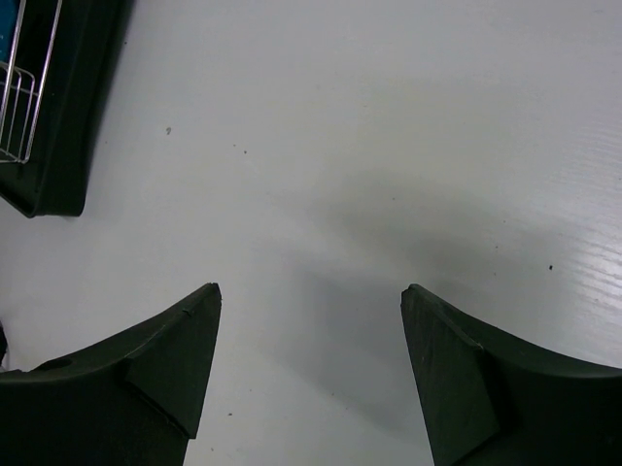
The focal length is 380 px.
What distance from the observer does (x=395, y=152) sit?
226 millimetres

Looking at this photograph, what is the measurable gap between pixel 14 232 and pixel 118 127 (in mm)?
224

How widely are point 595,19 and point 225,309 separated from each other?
0.27 meters

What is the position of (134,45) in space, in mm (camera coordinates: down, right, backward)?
(-186, -177, -365)

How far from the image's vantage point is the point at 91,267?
37.2 centimetres

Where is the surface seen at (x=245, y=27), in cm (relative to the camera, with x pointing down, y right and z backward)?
(-16.3, -5.6, -29.4)

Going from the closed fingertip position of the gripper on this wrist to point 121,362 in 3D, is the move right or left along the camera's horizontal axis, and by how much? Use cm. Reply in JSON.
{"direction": "left", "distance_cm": 3.6}

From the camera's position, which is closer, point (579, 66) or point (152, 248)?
point (579, 66)

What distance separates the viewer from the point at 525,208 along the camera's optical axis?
19.0cm

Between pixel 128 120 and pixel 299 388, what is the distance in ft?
0.95

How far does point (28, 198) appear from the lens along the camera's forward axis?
378 millimetres

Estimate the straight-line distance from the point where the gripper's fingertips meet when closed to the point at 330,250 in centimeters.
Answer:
9.5

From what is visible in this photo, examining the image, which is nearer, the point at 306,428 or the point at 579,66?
the point at 579,66

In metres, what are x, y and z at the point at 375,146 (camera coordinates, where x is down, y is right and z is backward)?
(-0.056, 0.035, -0.233)

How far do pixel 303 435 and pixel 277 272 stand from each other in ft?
0.35

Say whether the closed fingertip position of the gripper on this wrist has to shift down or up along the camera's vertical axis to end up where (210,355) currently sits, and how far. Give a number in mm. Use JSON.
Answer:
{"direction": "down", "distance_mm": 20}

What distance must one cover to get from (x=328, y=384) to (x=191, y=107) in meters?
0.24

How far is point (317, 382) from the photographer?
0.24 metres

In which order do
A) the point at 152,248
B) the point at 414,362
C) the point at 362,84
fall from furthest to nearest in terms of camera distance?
the point at 152,248, the point at 362,84, the point at 414,362

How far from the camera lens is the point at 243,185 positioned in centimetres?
28.3

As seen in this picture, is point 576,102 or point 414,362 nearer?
point 414,362

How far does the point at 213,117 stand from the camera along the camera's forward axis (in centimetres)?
30.4

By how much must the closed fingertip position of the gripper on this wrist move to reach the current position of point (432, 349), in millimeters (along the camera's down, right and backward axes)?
(11, 36, 37)

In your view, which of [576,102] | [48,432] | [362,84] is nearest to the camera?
[48,432]

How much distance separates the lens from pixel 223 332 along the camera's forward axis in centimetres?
28.2

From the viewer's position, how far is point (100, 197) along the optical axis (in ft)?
1.23

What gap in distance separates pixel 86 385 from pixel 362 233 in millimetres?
185
